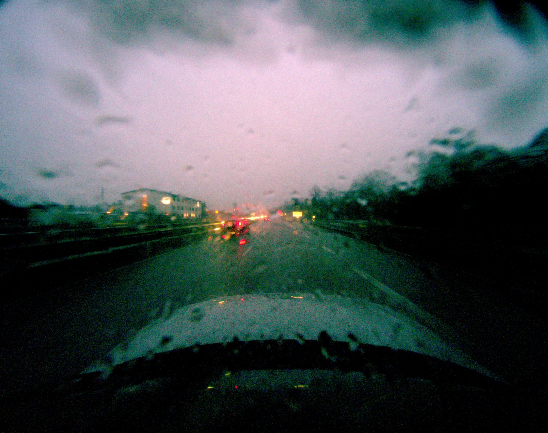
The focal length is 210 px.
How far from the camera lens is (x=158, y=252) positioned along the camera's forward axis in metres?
9.68

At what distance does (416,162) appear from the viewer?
33498 mm

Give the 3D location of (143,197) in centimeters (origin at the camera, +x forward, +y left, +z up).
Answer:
(6770, 4441, 586)

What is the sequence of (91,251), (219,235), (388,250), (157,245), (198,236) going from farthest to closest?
1. (198,236)
2. (219,235)
3. (157,245)
4. (388,250)
5. (91,251)

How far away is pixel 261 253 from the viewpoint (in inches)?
334

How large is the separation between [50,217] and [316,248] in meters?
44.2

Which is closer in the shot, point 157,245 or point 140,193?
point 157,245

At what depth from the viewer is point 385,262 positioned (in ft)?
22.9

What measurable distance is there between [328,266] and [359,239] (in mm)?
9847

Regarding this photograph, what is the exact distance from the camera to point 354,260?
7.17 metres

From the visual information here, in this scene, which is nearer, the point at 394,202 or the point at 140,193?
the point at 394,202

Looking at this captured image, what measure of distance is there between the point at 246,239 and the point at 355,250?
649 cm

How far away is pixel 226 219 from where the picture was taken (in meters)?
12.7

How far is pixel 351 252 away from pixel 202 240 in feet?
27.1

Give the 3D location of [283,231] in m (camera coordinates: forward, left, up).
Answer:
(67.08, -1.74, -5.22)

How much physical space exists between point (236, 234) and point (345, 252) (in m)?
6.79

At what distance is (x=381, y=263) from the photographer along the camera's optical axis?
22.0 ft

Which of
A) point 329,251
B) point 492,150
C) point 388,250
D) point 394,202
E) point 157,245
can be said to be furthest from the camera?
point 394,202

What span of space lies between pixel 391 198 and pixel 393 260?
1973 centimetres

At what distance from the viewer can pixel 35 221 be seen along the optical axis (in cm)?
2485

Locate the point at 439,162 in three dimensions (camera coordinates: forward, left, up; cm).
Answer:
(2328, -1830, 587)

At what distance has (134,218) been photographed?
44.3m

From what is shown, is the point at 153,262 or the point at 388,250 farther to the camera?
the point at 388,250
